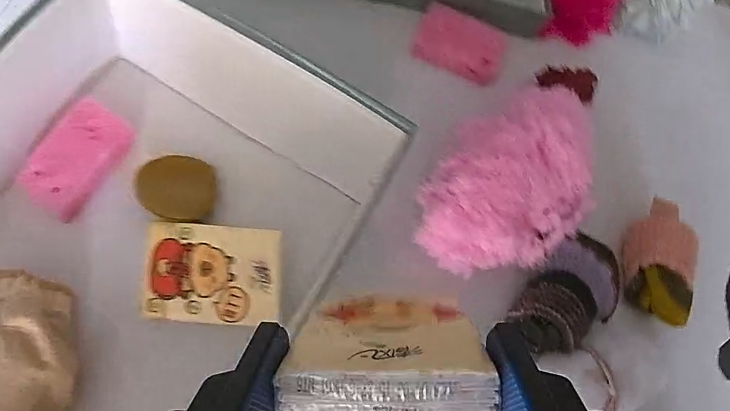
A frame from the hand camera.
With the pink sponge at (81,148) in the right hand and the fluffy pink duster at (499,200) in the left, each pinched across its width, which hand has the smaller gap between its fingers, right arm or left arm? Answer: right arm
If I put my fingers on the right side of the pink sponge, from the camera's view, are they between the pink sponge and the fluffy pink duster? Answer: yes
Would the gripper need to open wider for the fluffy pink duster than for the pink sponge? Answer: yes
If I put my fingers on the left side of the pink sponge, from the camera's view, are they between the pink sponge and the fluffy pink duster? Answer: no
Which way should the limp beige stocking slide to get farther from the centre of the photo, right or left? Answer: left
